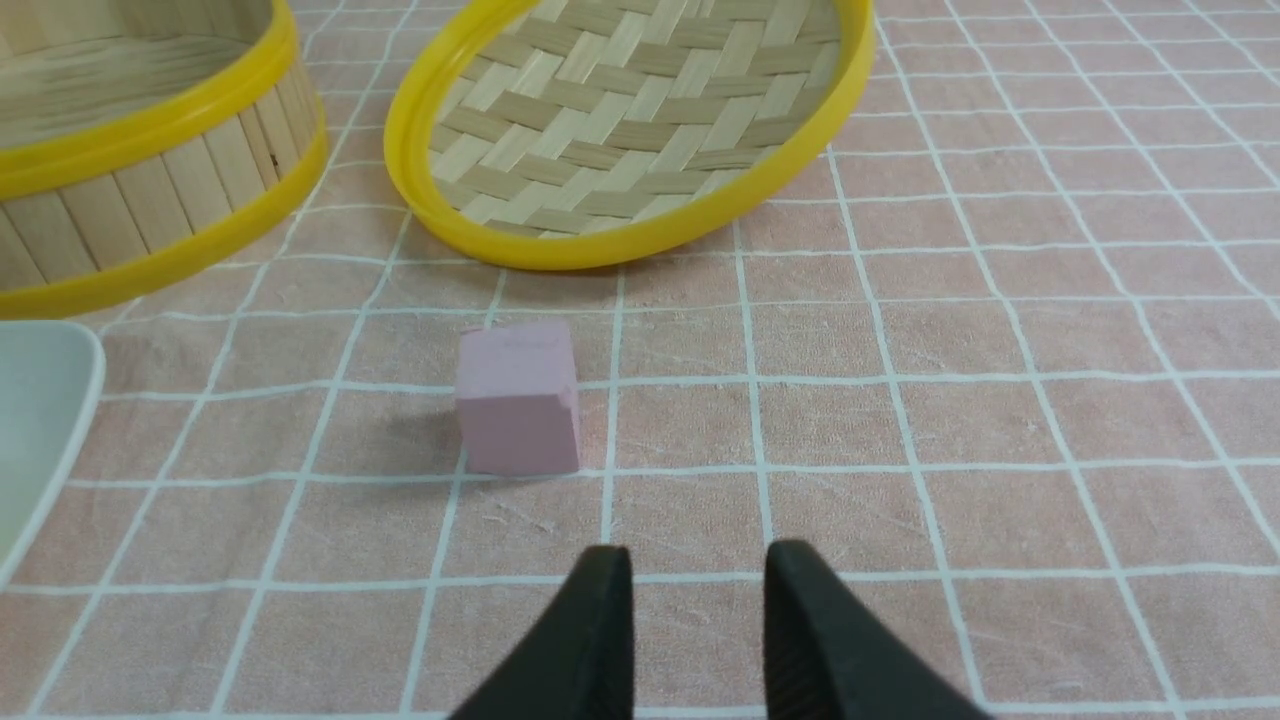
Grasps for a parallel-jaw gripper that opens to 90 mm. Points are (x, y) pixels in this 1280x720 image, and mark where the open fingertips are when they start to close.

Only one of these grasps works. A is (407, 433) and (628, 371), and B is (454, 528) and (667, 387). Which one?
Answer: A

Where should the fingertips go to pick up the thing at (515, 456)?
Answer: [[437, 424], [614, 414]]

